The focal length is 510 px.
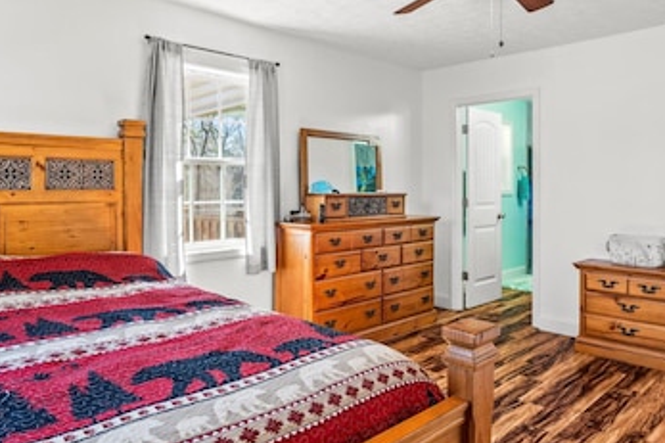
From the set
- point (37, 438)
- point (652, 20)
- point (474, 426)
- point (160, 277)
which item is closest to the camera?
point (37, 438)

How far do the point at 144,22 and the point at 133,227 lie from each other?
129 cm

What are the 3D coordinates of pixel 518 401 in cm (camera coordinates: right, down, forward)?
(105, 103, 315)

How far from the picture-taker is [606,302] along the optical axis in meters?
3.98

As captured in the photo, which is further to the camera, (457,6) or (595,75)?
(595,75)

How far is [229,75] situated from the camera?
357 cm

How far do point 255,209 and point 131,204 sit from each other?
0.98m

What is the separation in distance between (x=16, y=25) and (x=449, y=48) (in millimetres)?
3322

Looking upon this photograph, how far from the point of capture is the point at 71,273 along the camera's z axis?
220cm

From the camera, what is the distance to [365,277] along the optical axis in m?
4.03

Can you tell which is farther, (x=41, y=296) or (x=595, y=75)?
(x=595, y=75)

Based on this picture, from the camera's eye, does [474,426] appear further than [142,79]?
No

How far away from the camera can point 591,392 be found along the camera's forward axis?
3.34 metres

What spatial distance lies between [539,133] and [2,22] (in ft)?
13.5

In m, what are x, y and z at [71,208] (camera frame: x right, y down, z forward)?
(-1.46, -0.08, 2.69)

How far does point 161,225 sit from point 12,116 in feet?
3.39

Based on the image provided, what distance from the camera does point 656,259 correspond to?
3.94 meters

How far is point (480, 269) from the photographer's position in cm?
542

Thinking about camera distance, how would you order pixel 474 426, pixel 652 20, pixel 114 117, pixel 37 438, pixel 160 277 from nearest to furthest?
pixel 37 438 → pixel 474 426 → pixel 160 277 → pixel 114 117 → pixel 652 20

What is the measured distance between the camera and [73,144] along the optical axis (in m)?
2.69

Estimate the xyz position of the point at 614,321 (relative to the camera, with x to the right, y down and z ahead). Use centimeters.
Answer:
(198, 69, 394)

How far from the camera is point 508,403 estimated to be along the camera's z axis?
3.12 meters

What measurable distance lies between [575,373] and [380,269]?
1476mm
